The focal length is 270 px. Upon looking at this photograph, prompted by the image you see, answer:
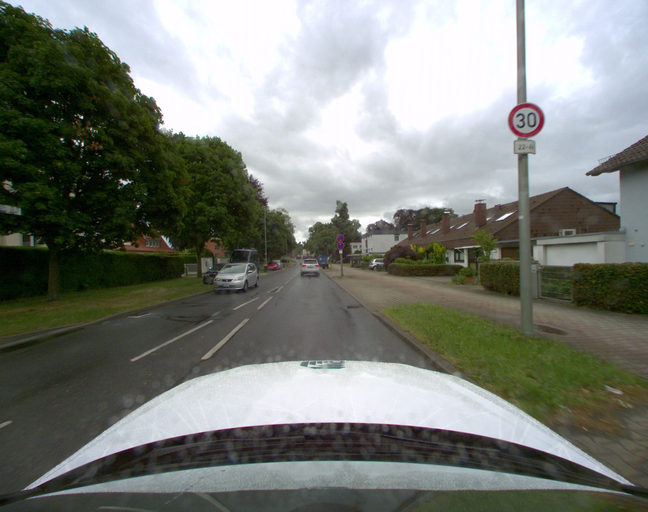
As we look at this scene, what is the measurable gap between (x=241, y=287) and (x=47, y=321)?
737 centimetres

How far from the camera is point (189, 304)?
10041mm

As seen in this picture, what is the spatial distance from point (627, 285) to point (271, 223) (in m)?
39.4

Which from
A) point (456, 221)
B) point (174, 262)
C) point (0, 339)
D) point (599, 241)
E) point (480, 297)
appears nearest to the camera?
point (0, 339)

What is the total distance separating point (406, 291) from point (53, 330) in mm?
11066

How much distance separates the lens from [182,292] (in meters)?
13.0

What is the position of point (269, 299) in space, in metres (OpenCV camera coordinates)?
(-2.15, 1.69, 10.57)

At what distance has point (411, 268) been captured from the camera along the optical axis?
2154cm

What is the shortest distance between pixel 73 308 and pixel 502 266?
50.3 ft

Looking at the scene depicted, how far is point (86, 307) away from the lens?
9.48 meters

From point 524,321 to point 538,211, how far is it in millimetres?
18566

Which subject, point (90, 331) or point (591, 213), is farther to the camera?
point (591, 213)

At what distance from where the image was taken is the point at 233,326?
6481 mm

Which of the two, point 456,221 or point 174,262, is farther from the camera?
point 456,221

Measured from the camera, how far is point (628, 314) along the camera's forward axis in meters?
5.97

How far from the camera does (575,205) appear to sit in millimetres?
19955

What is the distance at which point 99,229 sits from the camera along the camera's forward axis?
9798mm

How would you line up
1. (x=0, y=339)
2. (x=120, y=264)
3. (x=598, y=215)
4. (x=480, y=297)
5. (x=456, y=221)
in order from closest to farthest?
(x=0, y=339) → (x=480, y=297) → (x=120, y=264) → (x=598, y=215) → (x=456, y=221)

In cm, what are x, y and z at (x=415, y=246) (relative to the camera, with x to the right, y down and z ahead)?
(1037, -104, 3109)

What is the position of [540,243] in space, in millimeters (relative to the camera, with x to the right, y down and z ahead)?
(11480, -641, 14634)

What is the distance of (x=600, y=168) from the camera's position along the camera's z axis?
11713 millimetres

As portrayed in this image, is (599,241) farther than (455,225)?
No

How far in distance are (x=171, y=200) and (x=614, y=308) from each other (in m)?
14.8
